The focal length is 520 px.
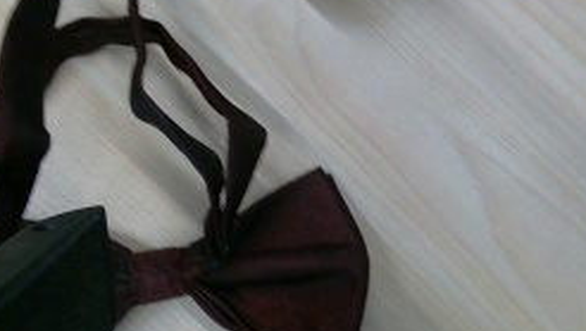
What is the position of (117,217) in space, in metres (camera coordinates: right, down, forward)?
(-0.056, 0.017, 0.168)

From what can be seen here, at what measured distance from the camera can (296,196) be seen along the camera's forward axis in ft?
0.525

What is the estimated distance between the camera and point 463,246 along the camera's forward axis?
166 millimetres

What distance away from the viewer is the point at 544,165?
0.555 feet

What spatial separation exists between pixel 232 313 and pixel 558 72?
0.438 ft

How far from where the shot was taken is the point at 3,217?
139 mm

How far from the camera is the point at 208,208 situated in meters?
0.167

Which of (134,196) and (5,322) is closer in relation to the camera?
(5,322)

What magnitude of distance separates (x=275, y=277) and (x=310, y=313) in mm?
15

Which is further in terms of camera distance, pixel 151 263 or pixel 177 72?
pixel 177 72

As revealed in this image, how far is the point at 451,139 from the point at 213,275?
8.8cm

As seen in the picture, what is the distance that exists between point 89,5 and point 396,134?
110 millimetres

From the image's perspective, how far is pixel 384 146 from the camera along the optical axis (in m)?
0.170

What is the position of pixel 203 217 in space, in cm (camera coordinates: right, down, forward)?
(-2.8, 1.7, 16.7)

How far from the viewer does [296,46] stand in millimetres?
175

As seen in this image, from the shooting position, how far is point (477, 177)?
16.9 centimetres

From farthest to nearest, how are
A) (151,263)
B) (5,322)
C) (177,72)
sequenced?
(177,72) > (151,263) > (5,322)

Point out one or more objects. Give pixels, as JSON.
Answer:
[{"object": "bow tie", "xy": [284, 260]}]
